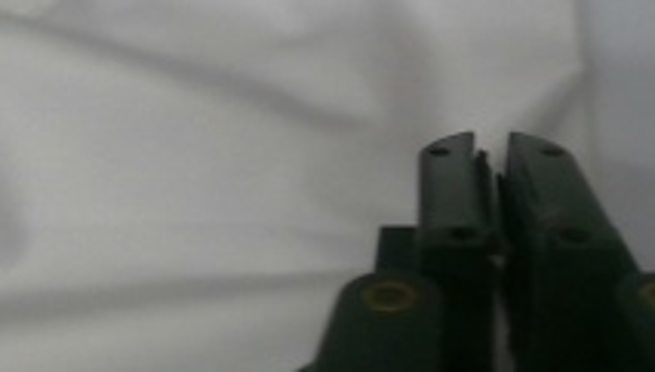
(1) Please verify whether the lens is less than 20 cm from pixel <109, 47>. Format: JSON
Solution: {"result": true}
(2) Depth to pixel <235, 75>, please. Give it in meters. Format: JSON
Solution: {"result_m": 0.155}
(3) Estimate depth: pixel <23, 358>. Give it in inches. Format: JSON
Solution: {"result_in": 5.4}
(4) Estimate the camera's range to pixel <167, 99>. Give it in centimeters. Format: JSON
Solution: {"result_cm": 15.6}
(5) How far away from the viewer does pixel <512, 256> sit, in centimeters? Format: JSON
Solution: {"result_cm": 8.6}
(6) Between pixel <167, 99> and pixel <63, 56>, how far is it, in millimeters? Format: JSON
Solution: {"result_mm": 29}
